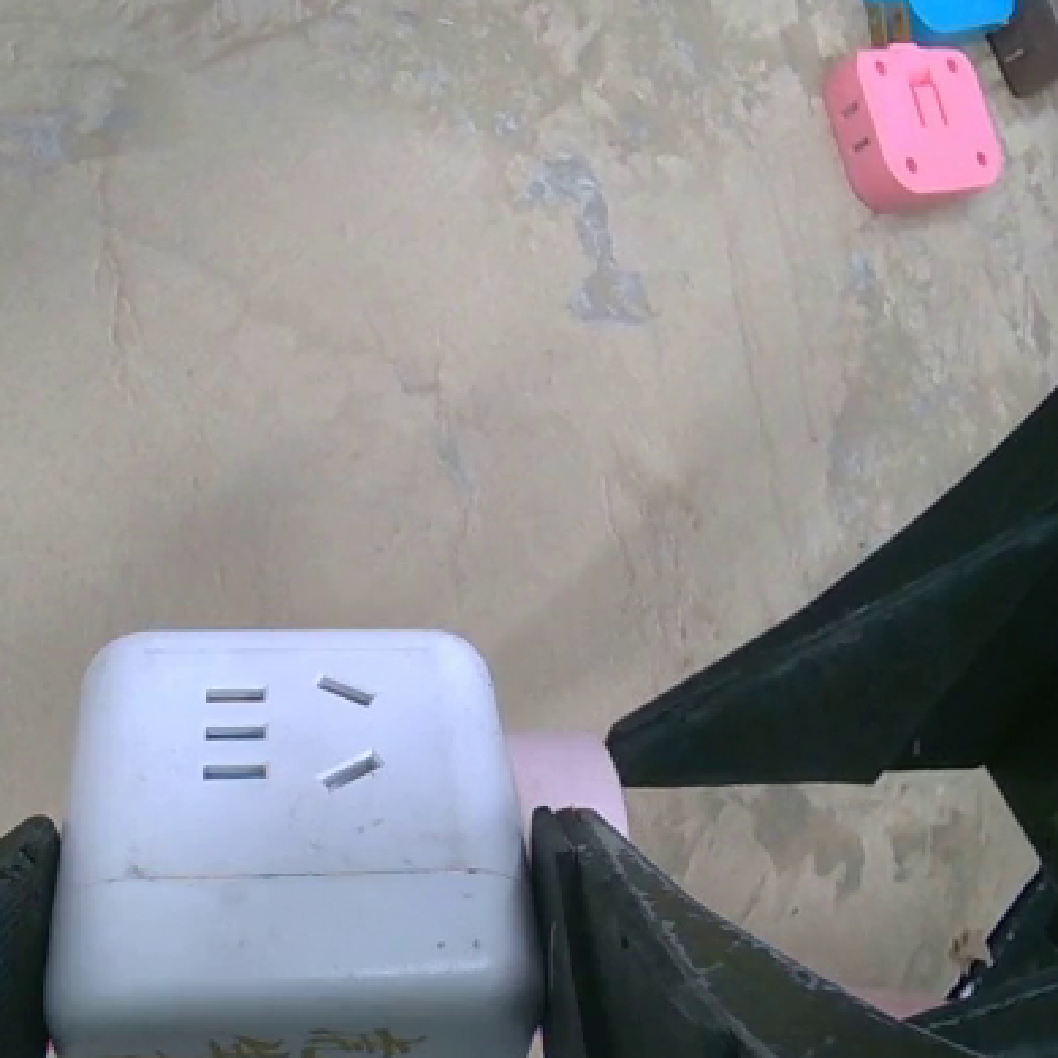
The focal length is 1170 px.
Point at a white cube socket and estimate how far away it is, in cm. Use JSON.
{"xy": [291, 953], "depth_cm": 12.6}
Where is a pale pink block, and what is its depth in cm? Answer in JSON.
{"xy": [904, 104], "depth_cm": 40.7}
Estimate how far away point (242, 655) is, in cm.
15.5
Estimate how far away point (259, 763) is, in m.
0.143
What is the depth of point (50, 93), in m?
0.285
